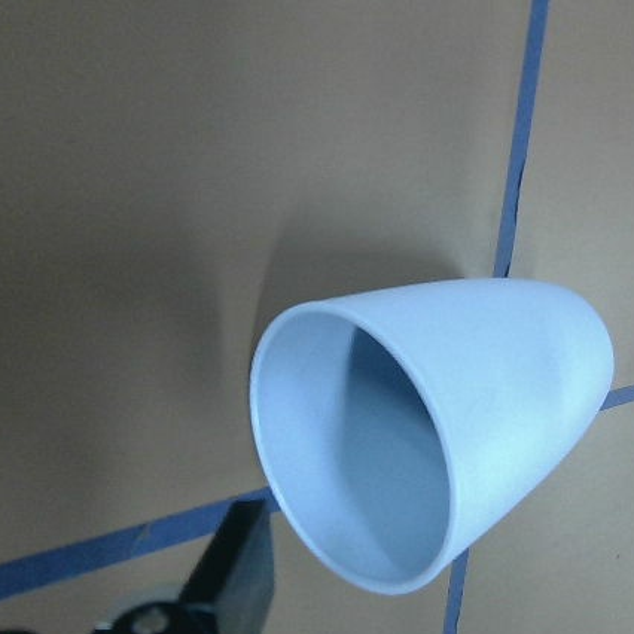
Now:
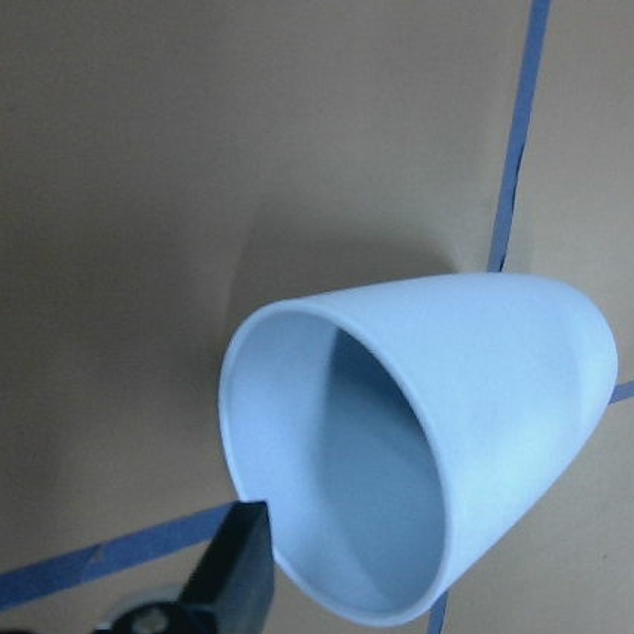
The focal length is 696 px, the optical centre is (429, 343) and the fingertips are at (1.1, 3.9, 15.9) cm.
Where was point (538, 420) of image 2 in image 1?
[537, 409]
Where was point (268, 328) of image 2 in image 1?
[293, 328]
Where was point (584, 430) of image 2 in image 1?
[581, 422]
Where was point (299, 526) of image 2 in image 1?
[322, 507]
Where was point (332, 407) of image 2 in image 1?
[351, 400]
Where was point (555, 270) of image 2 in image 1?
[559, 277]
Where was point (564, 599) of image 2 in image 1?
[578, 596]
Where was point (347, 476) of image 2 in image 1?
[364, 462]
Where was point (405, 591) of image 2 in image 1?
[415, 562]
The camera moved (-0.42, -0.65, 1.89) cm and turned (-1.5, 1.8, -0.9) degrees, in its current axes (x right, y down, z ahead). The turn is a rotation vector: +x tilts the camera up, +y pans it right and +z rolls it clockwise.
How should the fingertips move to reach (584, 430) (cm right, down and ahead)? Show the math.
In image 1: (581, 422)
Lens distortion: small
Without the rotation = (581, 422) rotated by (1.5, -1.8, 0.9) degrees = (557, 405)
Disparity in x = 557 - 584 = -27 px
Pixels from centre = 557 - 429 = 128 px
Depth = (focal length * move right - pixels from centre * move ahead) / disparity = (696 * (-0.42) - 128 * 1.89) / (-27) = (-292.32 - 241.92) / (-27) = -534.24 / (-27) = 19.8 cm
Right of the camera = (x - centre x) * depth / focal length = (584 - 429) * 19.8 / 696 = 4.4 cm
Down from the camera = (y - centre y) * depth / focal length = (430 - 343) * 19.8 / 696 = 2.5 cm
Offset = (right, down, depth) - fingertips = (4.4, 2.5, 19.8) - (1.1, 3.9, 15.9) = (3.3, -1.4, 3.9) cm
If I closed now, would that point be between the fingertips? no
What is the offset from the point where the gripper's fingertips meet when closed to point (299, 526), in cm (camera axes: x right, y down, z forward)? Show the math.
In image 1: (322, 507)
Lens distortion: small
Without the rotation = (322, 507) rotated by (1.5, -1.8, 0.9) degrees = (298, 487)
Disparity in y = 487 - 526 = -39 px
Pixels from centre = 487 - 343 = 144 px
Depth = (focal length * move down - pixels from centre * move ahead) / disparity = (696 * (-0.65) - 144 * 1.89) / (-39) = (-452.4 - 272.16) / (-39) = -724.56 / (-39) = 18.6 cm
Right of the camera = (x - centre x) * depth / focal length = (299 - 429) * 18.6 / 696 = -3.5 cm
Down from the camera = (y - centre y) * depth / focal length = (526 - 343) * 18.6 / 696 = 4.9 cm
Offset = (right, down, depth) - fingertips = (-3.5, 4.9, 18.6) - (1.1, 3.9, 15.9) = (-4.6, 1.0, 2.7) cm
If I closed now, would that point be between the fingertips? no
